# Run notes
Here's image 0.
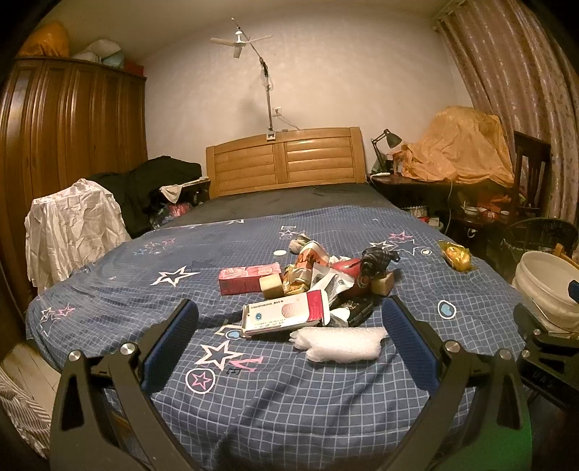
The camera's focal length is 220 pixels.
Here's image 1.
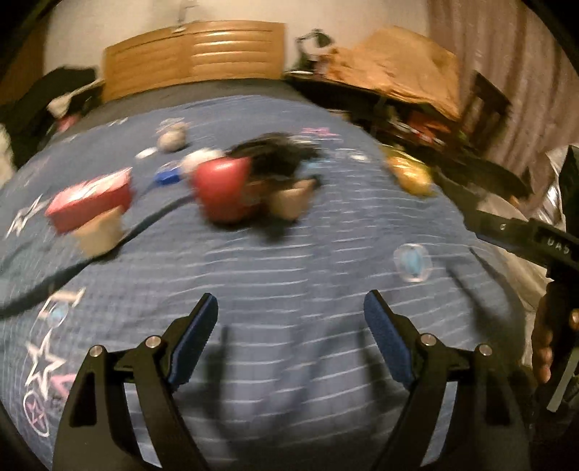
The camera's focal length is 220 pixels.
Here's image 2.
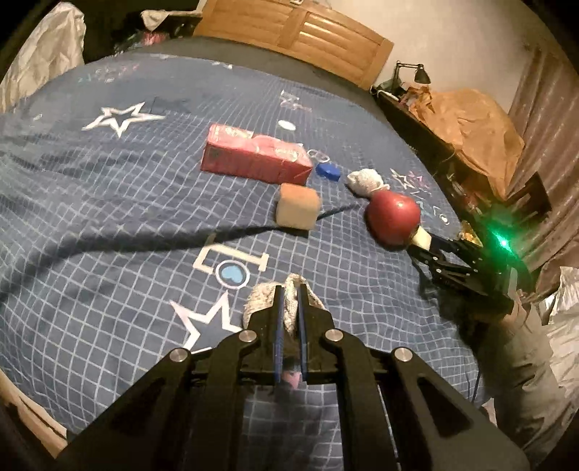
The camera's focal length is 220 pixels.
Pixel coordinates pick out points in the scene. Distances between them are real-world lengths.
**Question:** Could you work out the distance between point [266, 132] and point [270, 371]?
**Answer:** 0.377 metres

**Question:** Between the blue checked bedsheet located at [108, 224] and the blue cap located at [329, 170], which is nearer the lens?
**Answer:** the blue checked bedsheet

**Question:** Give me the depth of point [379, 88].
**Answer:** 1.385 metres

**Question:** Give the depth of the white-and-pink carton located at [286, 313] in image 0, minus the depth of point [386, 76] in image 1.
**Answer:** -0.769 metres

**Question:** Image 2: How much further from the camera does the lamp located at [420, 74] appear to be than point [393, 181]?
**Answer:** 0.608 metres

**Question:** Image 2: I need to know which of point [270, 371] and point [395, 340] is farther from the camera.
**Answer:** point [395, 340]

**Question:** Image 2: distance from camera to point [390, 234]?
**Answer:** 0.270 metres

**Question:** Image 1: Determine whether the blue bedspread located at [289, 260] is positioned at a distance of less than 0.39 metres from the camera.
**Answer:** yes

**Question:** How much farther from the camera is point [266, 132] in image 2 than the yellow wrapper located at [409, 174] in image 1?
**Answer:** 0.076 metres

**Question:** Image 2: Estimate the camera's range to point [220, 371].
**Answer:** 0.062 metres

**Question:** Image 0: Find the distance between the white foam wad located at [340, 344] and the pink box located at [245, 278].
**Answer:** 0.256 metres

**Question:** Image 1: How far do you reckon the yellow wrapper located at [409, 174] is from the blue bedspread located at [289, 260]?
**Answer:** 0.229 metres

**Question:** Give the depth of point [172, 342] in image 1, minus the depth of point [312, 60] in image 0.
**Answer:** -1.548 metres

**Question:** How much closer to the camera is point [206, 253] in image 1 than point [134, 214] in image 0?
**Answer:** 1.234 metres

